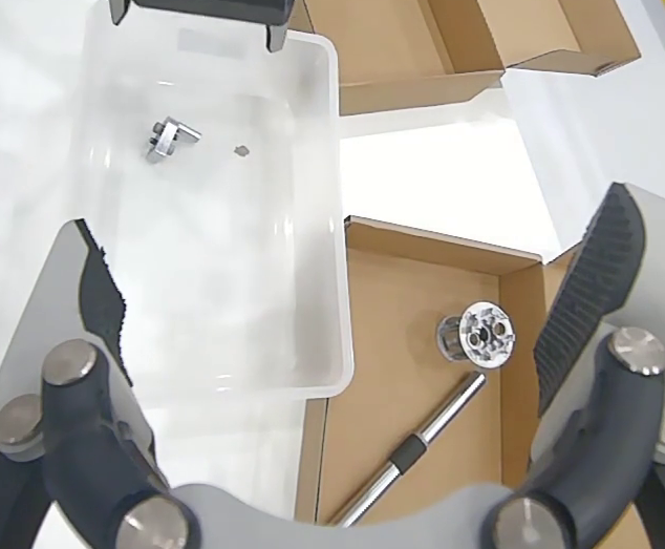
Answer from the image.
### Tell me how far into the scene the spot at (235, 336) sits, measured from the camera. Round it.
about 18 inches

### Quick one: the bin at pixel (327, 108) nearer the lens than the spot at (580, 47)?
yes

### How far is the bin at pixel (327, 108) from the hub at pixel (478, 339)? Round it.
about 10 inches

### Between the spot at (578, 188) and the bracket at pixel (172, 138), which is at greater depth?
the spot at (578, 188)

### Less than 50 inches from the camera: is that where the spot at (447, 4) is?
yes

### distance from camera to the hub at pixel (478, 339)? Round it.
about 18 inches

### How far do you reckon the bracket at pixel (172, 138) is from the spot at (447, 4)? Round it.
about 15 inches

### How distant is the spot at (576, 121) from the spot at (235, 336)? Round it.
about 53 inches

